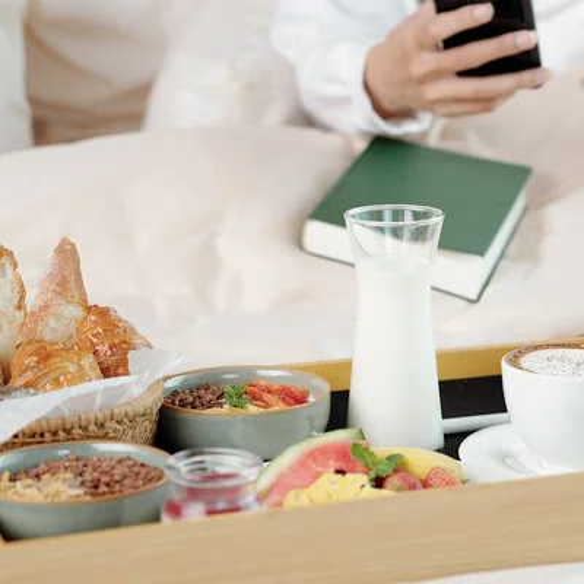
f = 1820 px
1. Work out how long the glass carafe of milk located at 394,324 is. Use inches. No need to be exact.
It comes to about 6 in.
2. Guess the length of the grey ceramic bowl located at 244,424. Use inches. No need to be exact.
I'd put the grey ceramic bowl located at 244,424 at 4 in.
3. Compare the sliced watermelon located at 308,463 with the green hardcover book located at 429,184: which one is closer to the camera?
The closer one is the sliced watermelon.
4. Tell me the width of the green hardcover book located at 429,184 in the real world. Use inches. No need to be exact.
Best guess: 5 in.
